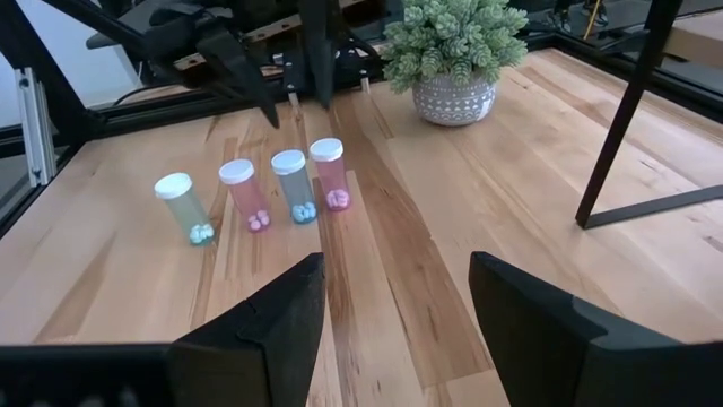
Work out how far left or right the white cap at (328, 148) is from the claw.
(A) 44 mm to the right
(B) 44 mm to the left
(B)
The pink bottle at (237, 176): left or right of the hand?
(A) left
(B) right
(A)
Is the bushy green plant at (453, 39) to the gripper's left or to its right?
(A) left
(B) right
(B)
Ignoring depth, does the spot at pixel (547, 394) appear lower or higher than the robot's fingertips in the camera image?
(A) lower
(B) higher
(A)
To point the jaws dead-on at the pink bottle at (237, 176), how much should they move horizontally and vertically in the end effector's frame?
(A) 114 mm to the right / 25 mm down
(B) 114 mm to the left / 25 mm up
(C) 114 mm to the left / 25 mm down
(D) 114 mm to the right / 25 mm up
(C)
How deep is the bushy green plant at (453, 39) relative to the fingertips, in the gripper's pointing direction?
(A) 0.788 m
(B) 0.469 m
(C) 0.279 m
(C)
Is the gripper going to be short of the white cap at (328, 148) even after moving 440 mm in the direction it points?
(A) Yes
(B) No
(B)
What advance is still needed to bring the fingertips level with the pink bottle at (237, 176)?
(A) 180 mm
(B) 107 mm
(A)
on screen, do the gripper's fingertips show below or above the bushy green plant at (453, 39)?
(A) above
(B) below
(B)
